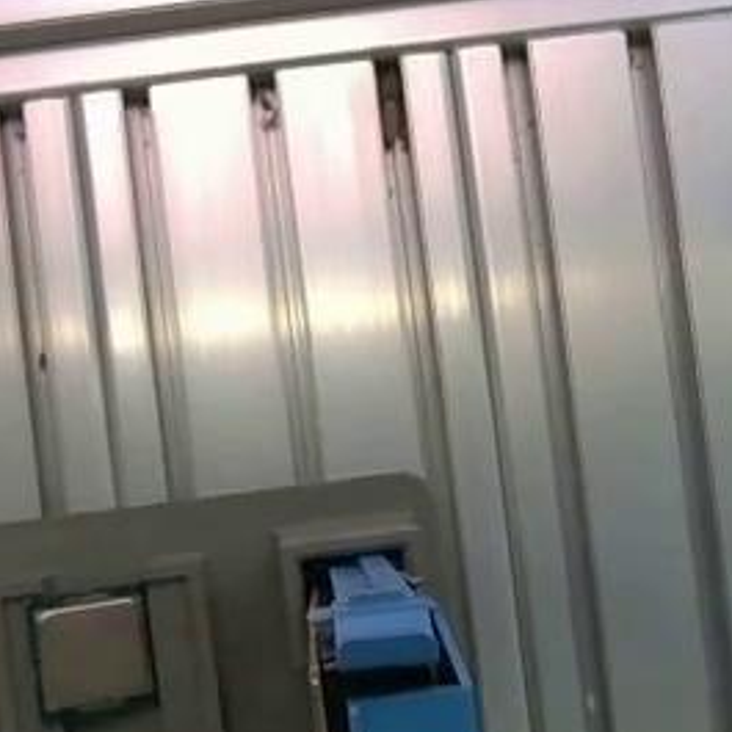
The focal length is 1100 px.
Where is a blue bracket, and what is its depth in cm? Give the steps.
Pixel: (401, 669)
Edges: (350, 714), (472, 692)
Apparent size = √((472 − 350)² + (714 − 692)²) = 124 px
Physical size ≈ 2.0 cm
Distance from the camera = focal length × physical size ÷ apparent size = 1100 × 2.0 ÷ 124 = 17.7 cm
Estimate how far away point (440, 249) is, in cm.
34.4
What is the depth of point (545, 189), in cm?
34.5
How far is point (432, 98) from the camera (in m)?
0.34
